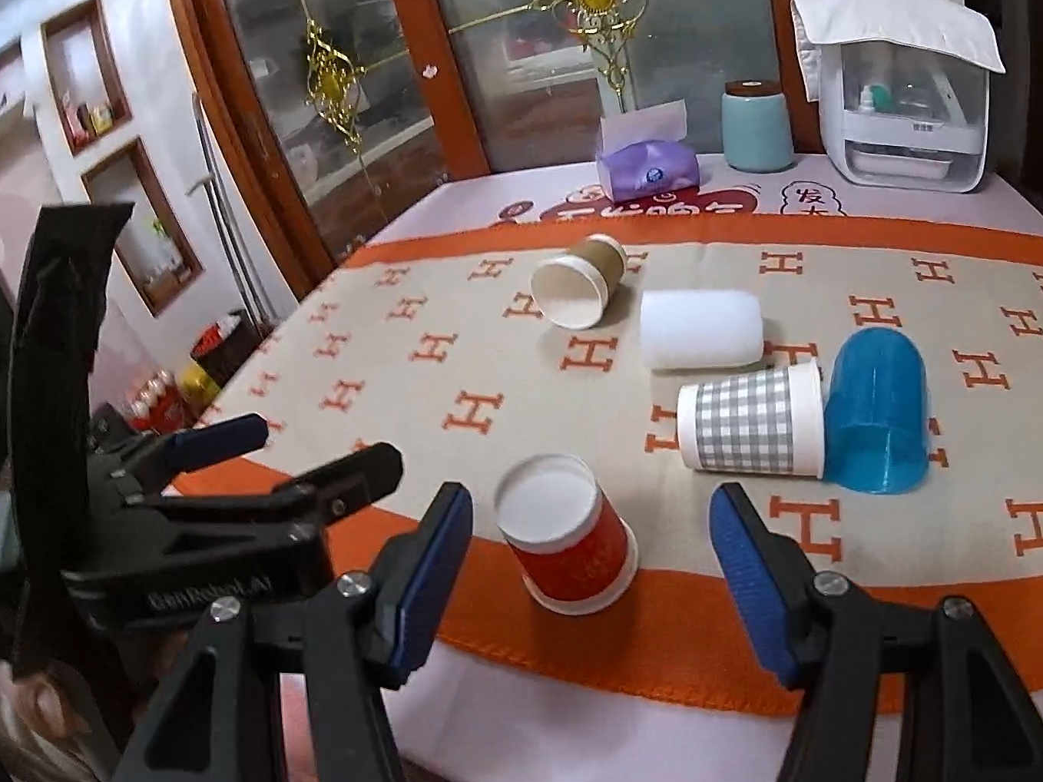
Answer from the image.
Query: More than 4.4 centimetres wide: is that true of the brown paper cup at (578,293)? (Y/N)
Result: Y
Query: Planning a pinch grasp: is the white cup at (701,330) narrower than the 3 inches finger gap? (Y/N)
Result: Y
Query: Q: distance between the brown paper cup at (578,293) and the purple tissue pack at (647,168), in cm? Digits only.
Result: 31
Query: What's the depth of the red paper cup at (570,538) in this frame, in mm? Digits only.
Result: 205
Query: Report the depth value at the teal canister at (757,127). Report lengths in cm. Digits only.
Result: 60
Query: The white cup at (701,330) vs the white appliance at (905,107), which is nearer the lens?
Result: white cup
